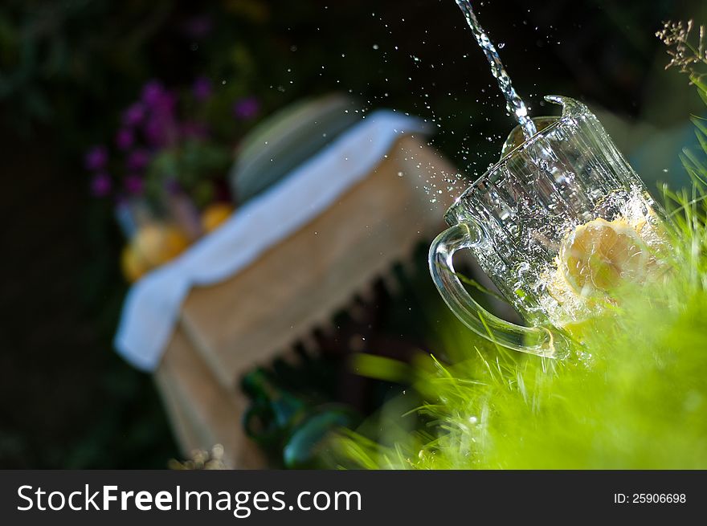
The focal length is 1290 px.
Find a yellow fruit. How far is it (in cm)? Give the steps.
Position in the image: (602, 257)
Edge pixels: (559, 267), (646, 246)
Size in the image = sqrt((646 - 559)**2 + (267 - 246)**2) = 89 px
Physical size ~ 6.4 cm
Depth = focal length * physical size / size in the image = 1290 * 6.4 / 89 = 92.8 cm
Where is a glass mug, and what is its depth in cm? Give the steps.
Position in the image: (540, 228)
Edge pixels: (477, 332), (600, 124)
Size in the image = sqrt((600 - 477)**2 + (332 - 124)**2) = 242 px
Physical size ~ 18.1 cm
Depth = focal length * physical size / size in the image = 1290 * 18.1 / 242 = 96.5 cm
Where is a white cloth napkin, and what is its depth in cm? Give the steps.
Position in the image: (253, 233)
Edge pixels: (116, 344), (402, 115)
Size in the image = sqrt((402 - 116)**2 + (344 - 115)**2) = 366 px
Physical size ~ 65.5 cm
Depth = focal length * physical size / size in the image = 1290 * 65.5 / 366 = 230.9 cm
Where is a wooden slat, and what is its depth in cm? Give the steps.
Position in the image: (316, 267)
Edge pixels: (202, 356), (448, 168)
Size in the image = sqrt((448 - 202)**2 + (356 - 168)**2) = 310 px
Physical size ~ 54.0 cm
Depth = focal length * physical size / size in the image = 1290 * 54.0 / 310 = 224.7 cm
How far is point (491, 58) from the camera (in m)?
1.078
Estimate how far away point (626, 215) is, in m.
0.976
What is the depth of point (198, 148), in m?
2.903
